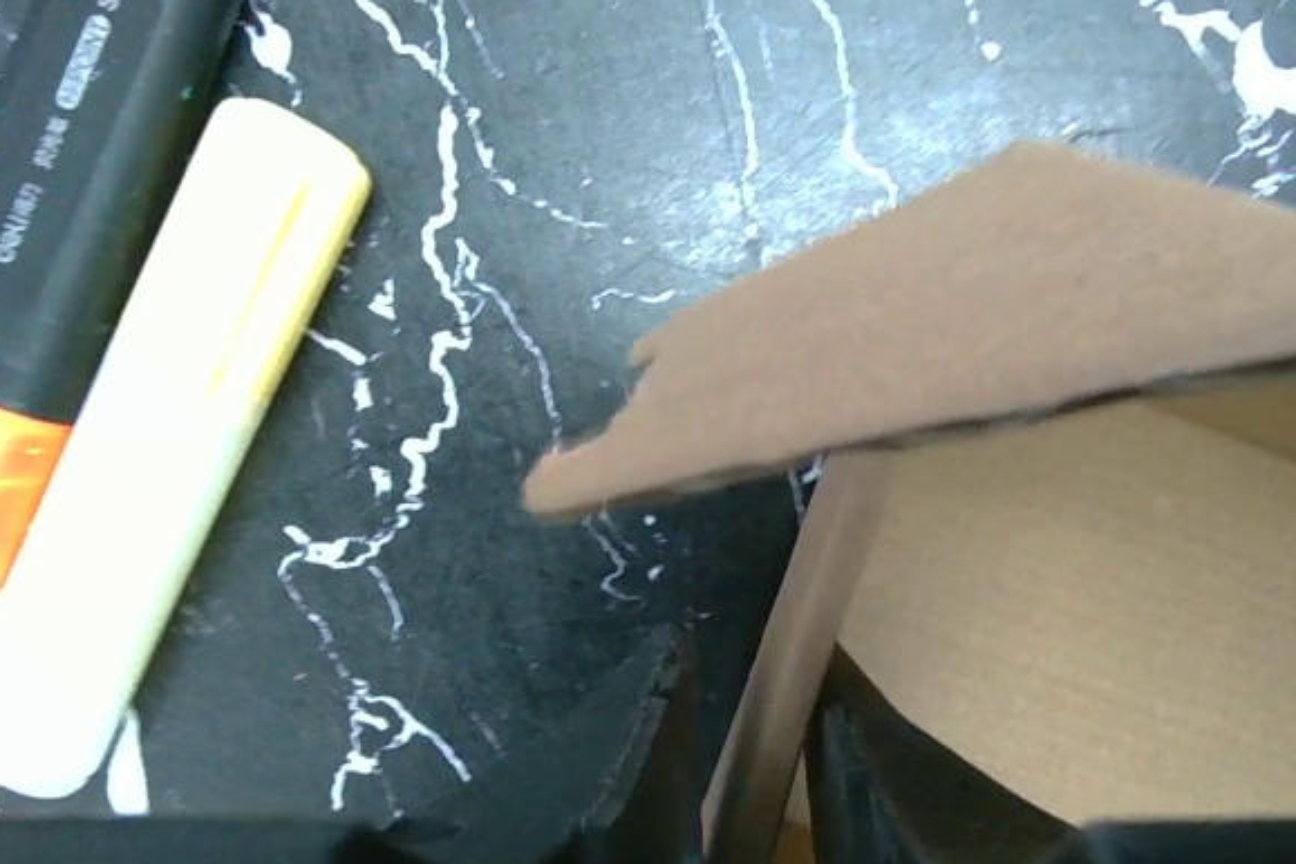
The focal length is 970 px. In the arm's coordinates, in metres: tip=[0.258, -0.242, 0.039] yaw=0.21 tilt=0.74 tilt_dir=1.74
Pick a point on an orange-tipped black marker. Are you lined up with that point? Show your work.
Orange-tipped black marker: at (7, 285)
Going straight down, the gripper lands at: (740, 623)
Gap right in the picture: about -0.109 m
Gap up in the picture: about 0.055 m
Picture right, in the arm's axes = (cos(yaw), sin(yaw)) = (cos(0.21), sin(0.21)) = (0.978, 0.208)
Picture up, in the arm's axes = (-sin(yaw), cos(yaw)) = (-0.208, 0.978)
Move = gap right * picture right + gap up * picture up = -0.109 * (0.978, 0.208) + 0.055 * (-0.208, 0.978) = (-0.118, 0.031) m
Target = tip + move = (0.258, -0.242) + (-0.118, 0.031) = (0.140, -0.211) m
Length of the move = sqrt((-0.118)^2 + 0.031^2) = 0.122 m
Lined up (within 0.02 m)? 0.122 >= 0.02, so no
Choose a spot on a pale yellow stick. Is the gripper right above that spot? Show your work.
Pale yellow stick: at (164, 442)
Going straight down, the gripper lands at: (740, 623)
Gap right in the picture: about -0.089 m
Gap up in the picture: about 0.032 m
Picture right, in the arm's axes = (cos(yaw), sin(yaw)) = (cos(0.21), sin(0.21)) = (0.978, 0.208)
Picture up, in the arm's axes = (-sin(yaw), cos(yaw)) = (-0.208, 0.978)
Move = gap right * picture right + gap up * picture up = -0.089 * (0.978, 0.208) + 0.032 * (-0.208, 0.978) = (-0.094, 0.013) m
Target = tip + move = (0.258, -0.242) + (-0.094, 0.013) = (0.164, -0.229) m
Length of the move = sqrt((-0.094)^2 + 0.013^2) = 0.095 m
Lined up (within 0.02 m)? 0.095 >= 0.02, so no
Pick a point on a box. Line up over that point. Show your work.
Box: at (1216, 600)
Going straight down, the gripper lands at: (740, 623)
Gap right in the picture: about 0.082 m
Gap up in the picture: about 0.005 m
Picture right, in the arm's axes = (cos(yaw), sin(yaw)) = (cos(0.21), sin(0.21)) = (0.978, 0.208)
Picture up, in the arm's axes = (-sin(yaw), cos(yaw)) = (-0.208, 0.978)
Move = gap right * picture right + gap up * picture up = 0.082 * (0.978, 0.208) + 0.005 * (-0.208, 0.978) = (0.079, 0.022) m
Target = tip + move = (0.258, -0.242) + (0.079, 0.022) = (0.337, -0.220) m
Length of the move = sqrt(0.079^2 + 0.022^2) = 0.082 m
Lined up before moving (within 0.02 m)? 0.082 >= 0.02, so no
